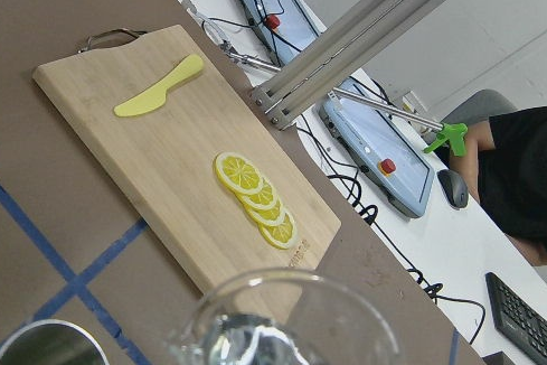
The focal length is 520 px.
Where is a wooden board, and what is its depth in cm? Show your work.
Location: (157, 153)
Endpoints: (103, 49), (278, 266)
Apparent span = sqrt((278 - 103)**2 + (266 - 49)**2) = 279 px
Actual span ~ 28.8 cm
Distance from the camera = focal length * actual span / apparent span = 520 * 28.8 / 279 = 53.7 cm
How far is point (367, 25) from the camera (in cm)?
59.5
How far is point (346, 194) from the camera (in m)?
0.877
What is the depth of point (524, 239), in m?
1.576
